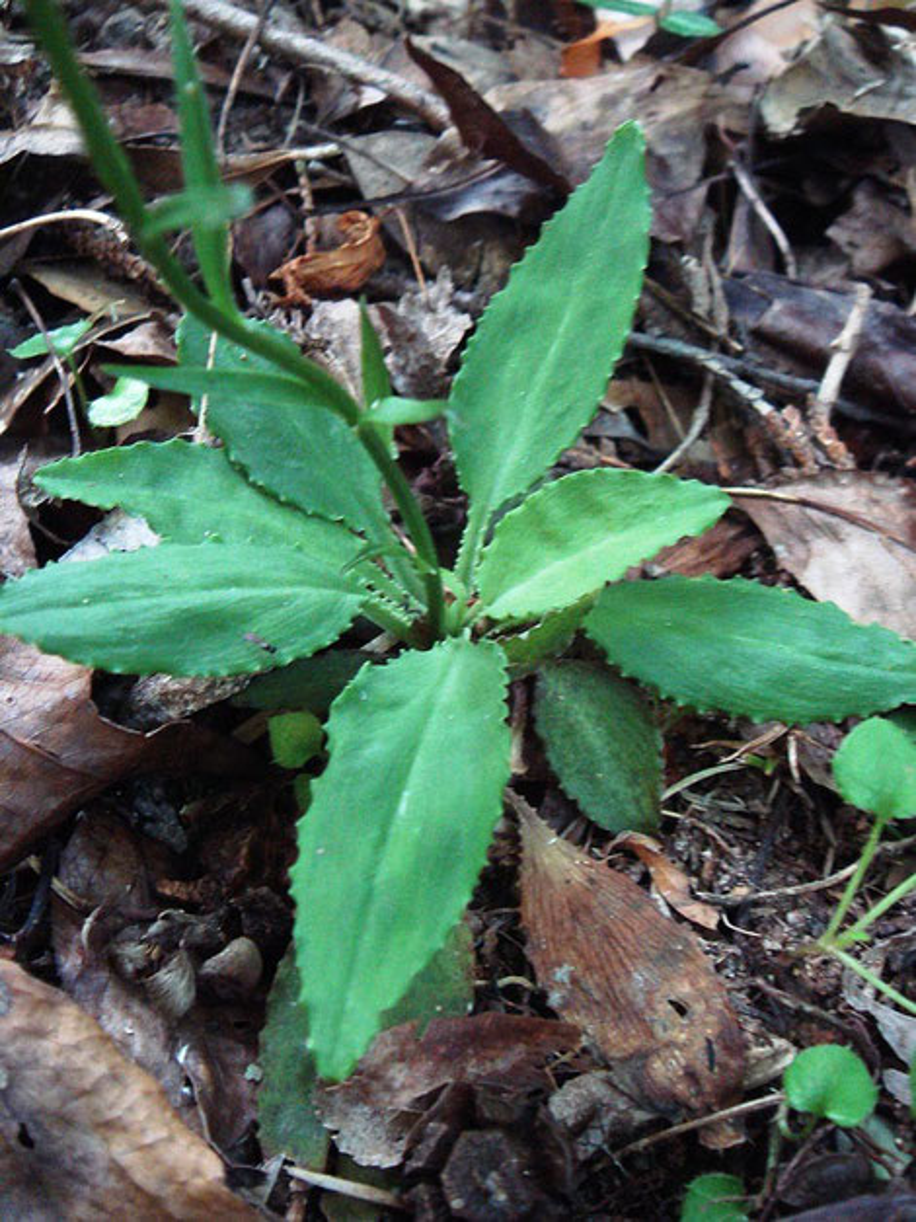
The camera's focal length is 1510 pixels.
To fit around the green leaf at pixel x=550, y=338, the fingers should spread 0.023 m.
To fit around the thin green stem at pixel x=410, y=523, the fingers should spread 0.003 m.
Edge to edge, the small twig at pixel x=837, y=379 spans 0.004 m.
